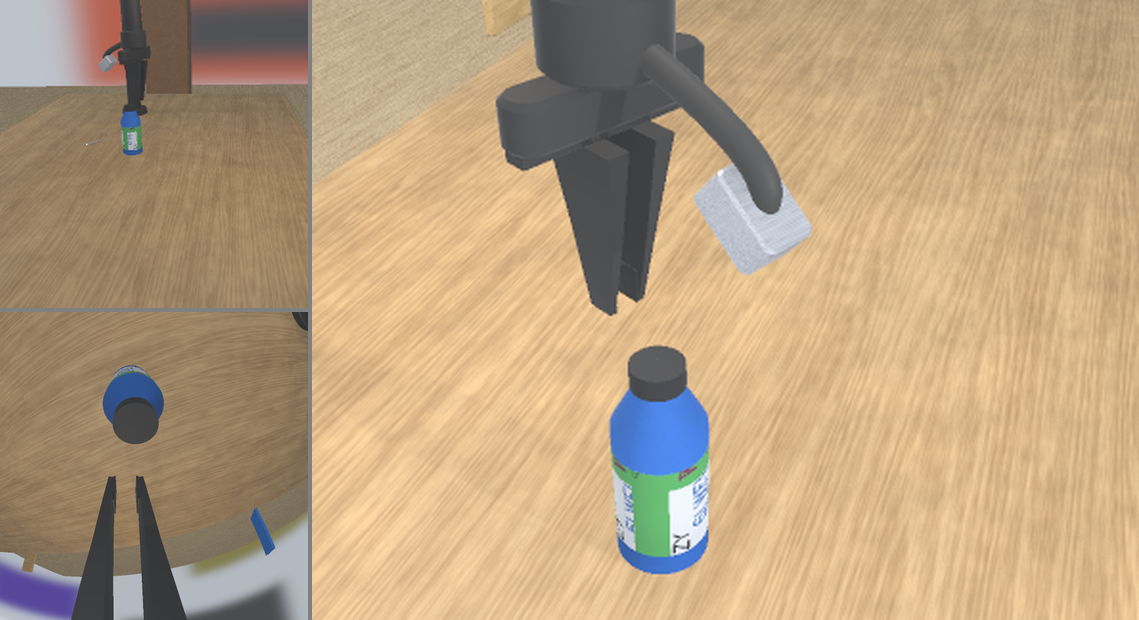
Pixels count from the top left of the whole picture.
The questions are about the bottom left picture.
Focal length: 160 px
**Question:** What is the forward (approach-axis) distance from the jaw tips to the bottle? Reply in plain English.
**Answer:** That'd be 0.016 meters.

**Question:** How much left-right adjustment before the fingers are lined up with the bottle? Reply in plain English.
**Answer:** It's 0.006 meters right.

